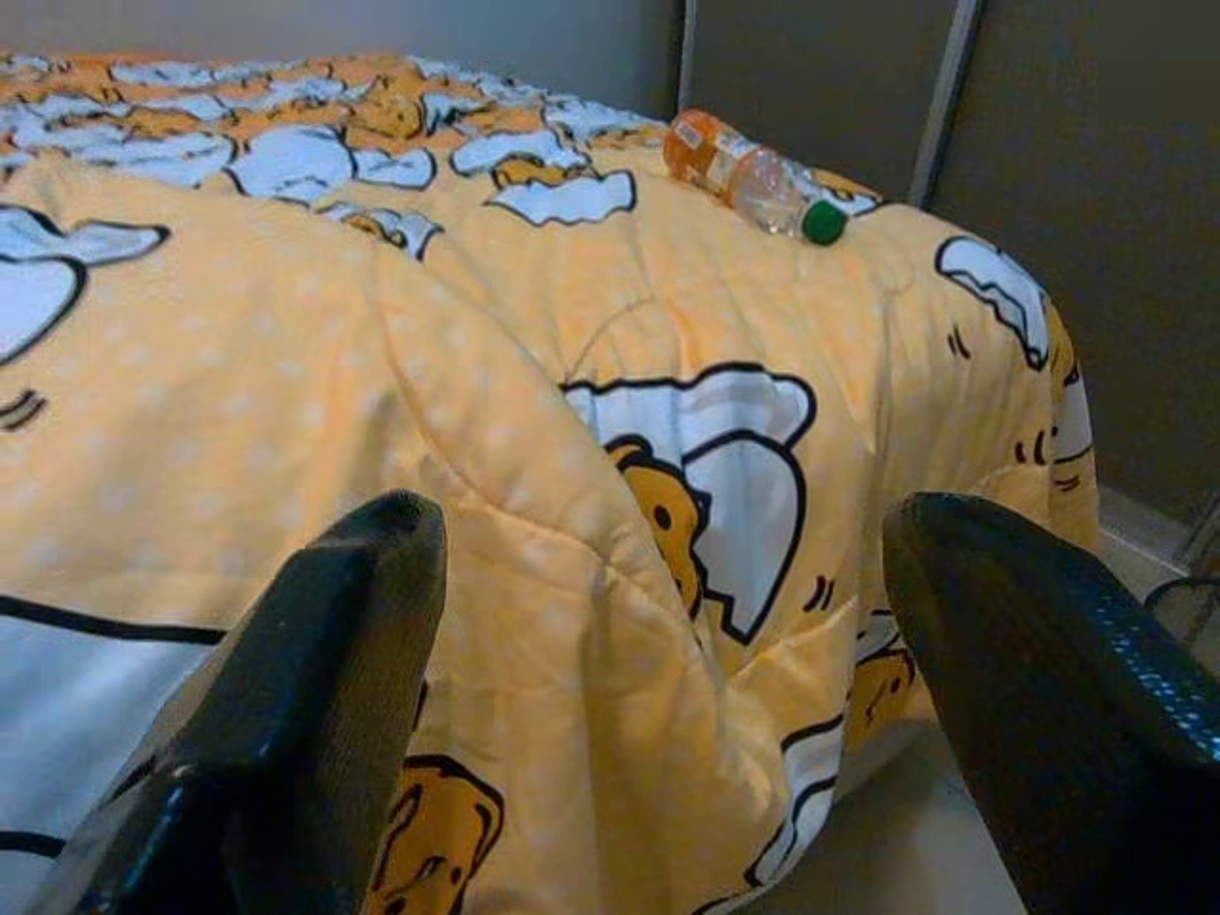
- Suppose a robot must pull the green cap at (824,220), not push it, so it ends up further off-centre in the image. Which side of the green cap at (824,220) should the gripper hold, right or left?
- right
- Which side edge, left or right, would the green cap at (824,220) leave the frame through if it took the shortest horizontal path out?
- right
